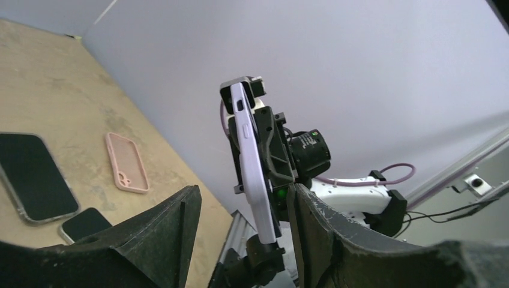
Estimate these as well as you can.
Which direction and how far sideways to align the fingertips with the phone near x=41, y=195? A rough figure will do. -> left by 29 centimetres
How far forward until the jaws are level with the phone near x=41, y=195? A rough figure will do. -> 11 centimetres
